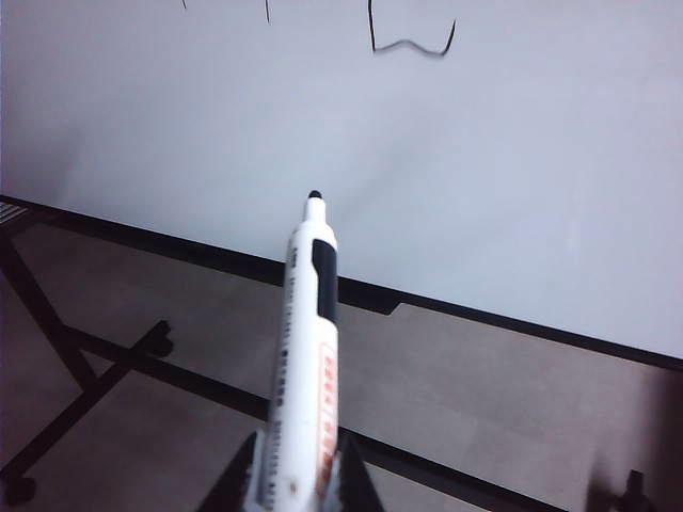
The z-distance from the camera to the spot at (342, 347) is 1.454 m.
The camera is separated from the spot at (30, 332) by 1.652 m.
Straight-line distance, the spot at (247, 136) to the spot at (342, 347): 1.026 m.
The camera is separated from the spot at (582, 233) by 0.406 m.
The depth of the spot at (21, 389) is 1.441 m.
The direct distance between the spot at (30, 332) and the spot at (525, 46) works out to 1.822 m.
The spot at (525, 46) and the spot at (195, 57) differ in depth, and the closer of them is the spot at (525, 46).
The range from the camera to the spot at (247, 136) is 0.515 m.
